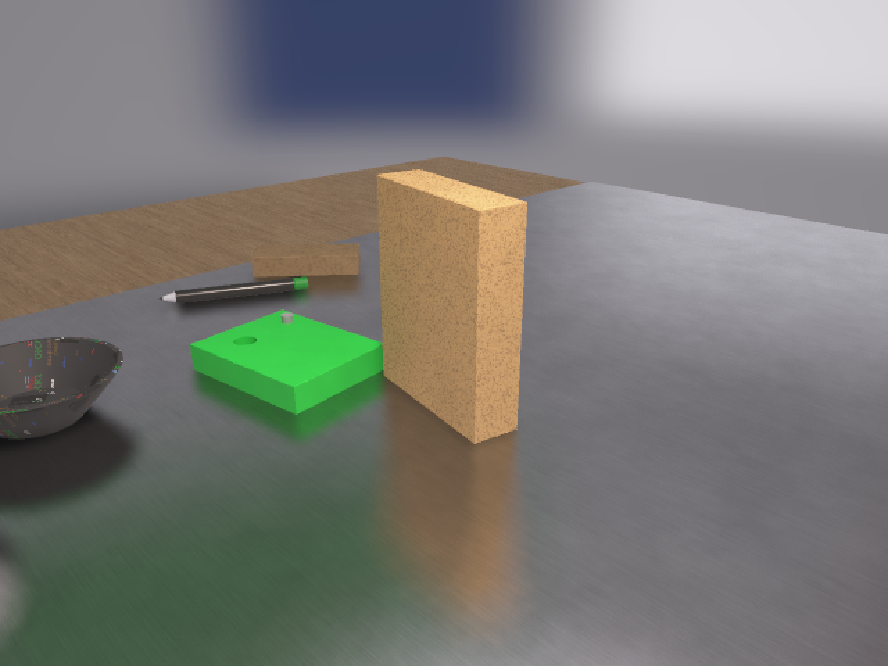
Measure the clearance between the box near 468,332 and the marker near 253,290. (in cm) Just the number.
21
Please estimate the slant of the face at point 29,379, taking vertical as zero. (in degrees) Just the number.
43
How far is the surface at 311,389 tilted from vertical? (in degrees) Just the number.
0
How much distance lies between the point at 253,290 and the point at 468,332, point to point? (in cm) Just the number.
34
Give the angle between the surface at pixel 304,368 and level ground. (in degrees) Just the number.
0
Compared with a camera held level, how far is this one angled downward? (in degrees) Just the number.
23
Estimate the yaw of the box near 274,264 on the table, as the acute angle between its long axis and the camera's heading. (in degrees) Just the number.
85
